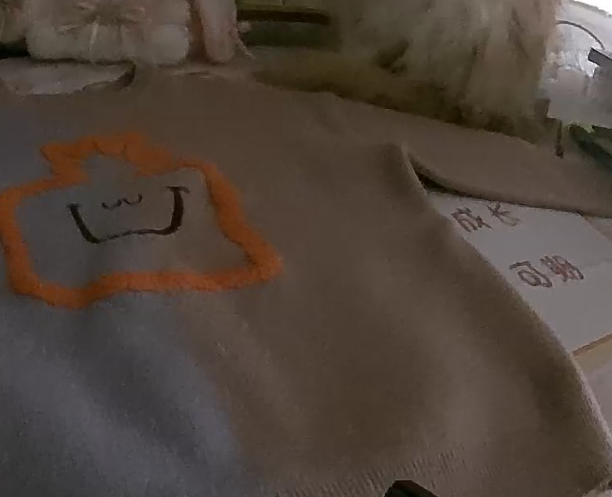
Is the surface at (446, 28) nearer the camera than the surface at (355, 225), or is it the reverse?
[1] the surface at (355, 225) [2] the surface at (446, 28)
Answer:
[1] the surface at (355, 225)
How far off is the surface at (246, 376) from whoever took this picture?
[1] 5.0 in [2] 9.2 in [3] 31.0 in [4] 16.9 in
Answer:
[2] 9.2 in
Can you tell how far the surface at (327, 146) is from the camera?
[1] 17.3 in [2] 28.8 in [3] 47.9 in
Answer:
[1] 17.3 in
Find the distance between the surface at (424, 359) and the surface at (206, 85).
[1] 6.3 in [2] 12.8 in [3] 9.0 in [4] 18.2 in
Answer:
[2] 12.8 in
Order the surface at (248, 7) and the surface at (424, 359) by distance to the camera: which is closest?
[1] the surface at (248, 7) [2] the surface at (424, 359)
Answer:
[2] the surface at (424, 359)
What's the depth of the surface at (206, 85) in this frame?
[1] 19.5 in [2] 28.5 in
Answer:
[1] 19.5 in
